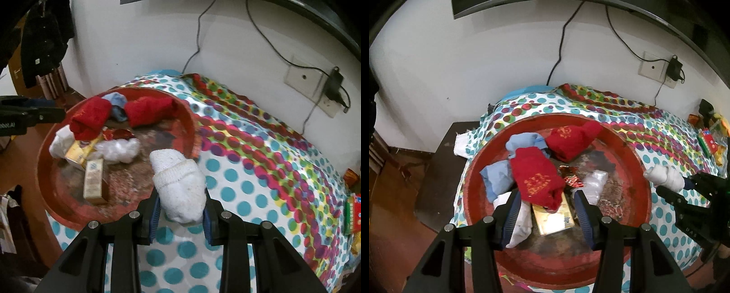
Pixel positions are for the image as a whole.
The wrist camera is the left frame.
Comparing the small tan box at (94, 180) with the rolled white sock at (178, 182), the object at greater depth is the small tan box.
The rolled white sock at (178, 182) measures 37 millimetres across.
